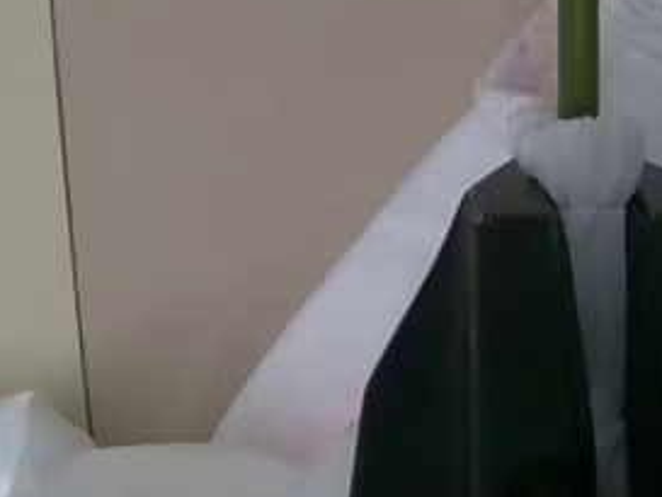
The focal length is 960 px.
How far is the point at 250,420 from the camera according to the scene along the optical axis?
237 mm

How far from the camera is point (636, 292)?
0.236ft

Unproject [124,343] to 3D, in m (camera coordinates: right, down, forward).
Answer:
(-0.053, 0.024, 0.266)

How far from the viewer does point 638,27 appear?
0.10 meters

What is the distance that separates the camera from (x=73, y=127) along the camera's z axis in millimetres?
293

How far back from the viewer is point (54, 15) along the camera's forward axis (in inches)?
12.12

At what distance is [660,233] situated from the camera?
0.07 meters

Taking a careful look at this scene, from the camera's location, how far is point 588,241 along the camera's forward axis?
0.08m

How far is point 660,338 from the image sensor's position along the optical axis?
6.6 cm

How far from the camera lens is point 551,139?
0.257 feet

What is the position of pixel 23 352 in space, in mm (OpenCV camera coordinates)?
(-87, 29, 295)

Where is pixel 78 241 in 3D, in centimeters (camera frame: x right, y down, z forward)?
(-6.9, -0.3, 28.2)
